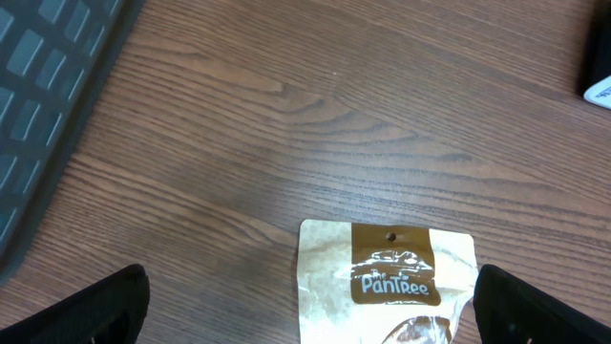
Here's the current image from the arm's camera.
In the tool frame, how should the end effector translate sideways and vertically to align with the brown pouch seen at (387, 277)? 6.5 centimeters to the right, 11.1 centimeters down
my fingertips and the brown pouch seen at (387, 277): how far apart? 17.1 centimeters
